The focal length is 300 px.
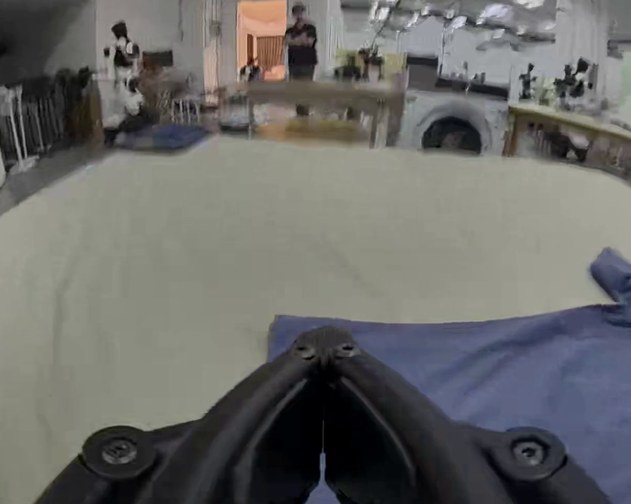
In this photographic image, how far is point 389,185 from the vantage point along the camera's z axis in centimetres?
62.8

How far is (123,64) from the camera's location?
8.118 ft

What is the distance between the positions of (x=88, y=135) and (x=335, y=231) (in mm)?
4719

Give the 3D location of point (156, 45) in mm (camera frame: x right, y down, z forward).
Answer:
(-2997, -3648, 3998)

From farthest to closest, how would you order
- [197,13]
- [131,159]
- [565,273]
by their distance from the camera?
[197,13], [131,159], [565,273]

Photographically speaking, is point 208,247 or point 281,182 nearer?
point 208,247

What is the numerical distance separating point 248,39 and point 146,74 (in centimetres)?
248.5

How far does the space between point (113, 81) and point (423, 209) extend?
3.755 m

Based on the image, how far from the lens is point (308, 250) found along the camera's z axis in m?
0.408

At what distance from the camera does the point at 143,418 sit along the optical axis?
0.198 metres

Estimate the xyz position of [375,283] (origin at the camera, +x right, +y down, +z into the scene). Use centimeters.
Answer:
(7.1, 3.9, 35.5)

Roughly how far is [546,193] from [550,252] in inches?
13.79

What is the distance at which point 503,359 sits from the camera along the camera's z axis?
24.1 centimetres

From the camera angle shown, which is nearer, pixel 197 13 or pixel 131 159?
pixel 131 159

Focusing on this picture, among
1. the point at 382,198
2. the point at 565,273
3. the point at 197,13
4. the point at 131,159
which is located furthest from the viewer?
the point at 197,13

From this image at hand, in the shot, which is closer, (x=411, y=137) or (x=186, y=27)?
(x=411, y=137)

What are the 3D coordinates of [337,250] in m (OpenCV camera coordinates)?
(0.030, -0.001, 0.411)

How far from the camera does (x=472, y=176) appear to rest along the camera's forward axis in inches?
27.89

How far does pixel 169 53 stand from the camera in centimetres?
408.5

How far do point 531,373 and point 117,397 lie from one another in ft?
1.226

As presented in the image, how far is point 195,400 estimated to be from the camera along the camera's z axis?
22.0 centimetres

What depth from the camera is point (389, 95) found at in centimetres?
132.9

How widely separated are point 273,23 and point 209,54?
1508 mm
